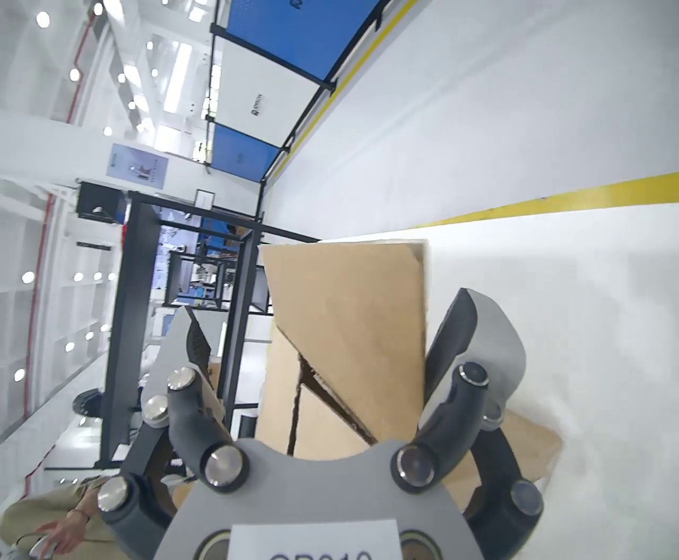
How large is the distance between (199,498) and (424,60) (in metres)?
1.93

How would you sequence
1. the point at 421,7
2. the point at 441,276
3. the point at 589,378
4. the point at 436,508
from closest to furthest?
the point at 436,508 → the point at 589,378 → the point at 441,276 → the point at 421,7

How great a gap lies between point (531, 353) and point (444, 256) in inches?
5.52

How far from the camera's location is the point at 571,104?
707mm

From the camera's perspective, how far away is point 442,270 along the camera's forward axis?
1.046ft

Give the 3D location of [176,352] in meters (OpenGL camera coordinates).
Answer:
(-0.053, -0.026, -0.088)

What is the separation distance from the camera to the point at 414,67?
1.44 meters

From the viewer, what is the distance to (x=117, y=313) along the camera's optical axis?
677mm

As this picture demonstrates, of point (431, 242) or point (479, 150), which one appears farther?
point (479, 150)

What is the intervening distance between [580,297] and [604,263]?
0.103ft

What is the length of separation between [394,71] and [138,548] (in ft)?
7.11

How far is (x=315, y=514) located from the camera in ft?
0.17

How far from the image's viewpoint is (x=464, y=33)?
112.8 cm

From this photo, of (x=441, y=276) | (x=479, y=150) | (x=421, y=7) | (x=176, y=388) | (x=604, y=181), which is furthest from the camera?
(x=421, y=7)

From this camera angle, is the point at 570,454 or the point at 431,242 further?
the point at 431,242

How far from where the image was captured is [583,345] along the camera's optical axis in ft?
0.61

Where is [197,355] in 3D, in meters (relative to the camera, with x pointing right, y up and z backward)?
(-0.047, -0.027, -0.090)

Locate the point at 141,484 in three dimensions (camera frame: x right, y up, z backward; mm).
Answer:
(-48, -53, -62)

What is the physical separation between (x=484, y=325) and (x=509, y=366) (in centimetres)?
1.3

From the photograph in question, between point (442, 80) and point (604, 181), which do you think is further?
point (442, 80)

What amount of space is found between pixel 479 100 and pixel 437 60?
19.13 inches

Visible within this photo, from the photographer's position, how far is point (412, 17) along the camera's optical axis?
1.52 meters

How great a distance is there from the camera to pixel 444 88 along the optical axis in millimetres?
1201
